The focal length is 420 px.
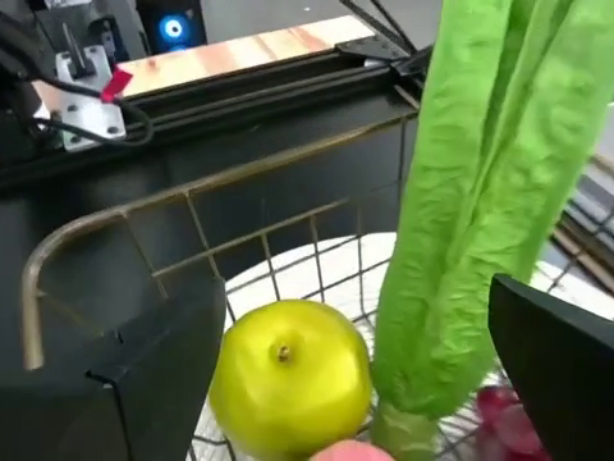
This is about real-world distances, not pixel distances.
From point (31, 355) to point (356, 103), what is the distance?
0.36 m

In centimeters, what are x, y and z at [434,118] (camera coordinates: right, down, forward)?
(4.8, -4.3, 15.5)

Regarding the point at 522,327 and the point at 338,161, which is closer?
the point at 522,327

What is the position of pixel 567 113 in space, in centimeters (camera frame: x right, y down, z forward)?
(9.5, -4.3, 14.6)

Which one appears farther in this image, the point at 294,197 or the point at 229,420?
the point at 294,197

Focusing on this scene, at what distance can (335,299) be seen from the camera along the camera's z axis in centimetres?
26.9

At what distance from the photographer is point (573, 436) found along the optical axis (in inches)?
2.89

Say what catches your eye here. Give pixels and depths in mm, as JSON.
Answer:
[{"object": "yellow-green apple", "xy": [291, 375], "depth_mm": 169}, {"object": "stalks", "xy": [496, 192], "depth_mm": 155}]

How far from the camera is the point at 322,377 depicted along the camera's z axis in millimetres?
169

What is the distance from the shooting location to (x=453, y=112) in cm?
15.3

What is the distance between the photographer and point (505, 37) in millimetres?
153

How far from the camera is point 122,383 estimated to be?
0.06 metres

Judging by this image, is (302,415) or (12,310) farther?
(12,310)

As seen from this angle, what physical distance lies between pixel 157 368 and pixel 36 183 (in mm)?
357

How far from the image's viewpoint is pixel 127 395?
6.3 cm

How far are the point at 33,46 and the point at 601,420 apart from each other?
0.39 metres

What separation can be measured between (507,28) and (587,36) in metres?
0.03

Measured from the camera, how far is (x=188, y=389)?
0.08 m
